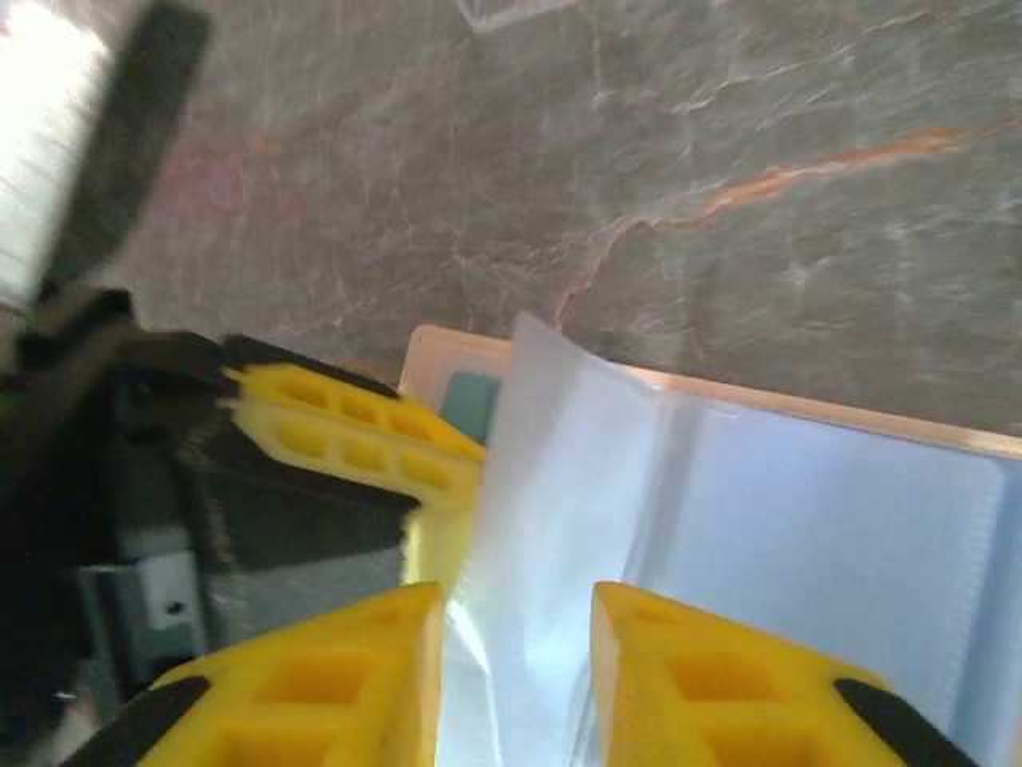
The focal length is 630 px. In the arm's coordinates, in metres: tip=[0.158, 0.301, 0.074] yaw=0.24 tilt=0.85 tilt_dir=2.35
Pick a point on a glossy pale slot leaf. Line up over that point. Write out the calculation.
Glossy pale slot leaf: at (559, 481)
Spot straight below the gripper: (645, 586)
Error right in the image ≈ -0.013 m
Error up in the image ≈ 0.023 m
Image right, in the arm's axes = (cos(yaw), sin(yaw)) = (cos(0.24), sin(0.24)) = (0.971, 0.238)
Image up, in the arm's axes = (-sin(yaw), cos(yaw)) = (-0.238, 0.971)
Move = error right × image right + error up × image up = -0.013 × (0.971, 0.238) + 0.023 × (-0.238, 0.971) = (-0.018, 0.019) m
Target = tip + move = (0.158, 0.301) + (-0.018, 0.019) = (0.140, 0.320) m
Length of the move = √((-0.018)² + 0.019²) = 0.026 m
Lined up to begin with (within 0.02 m)? 0.026 ≥ 0.02, so no
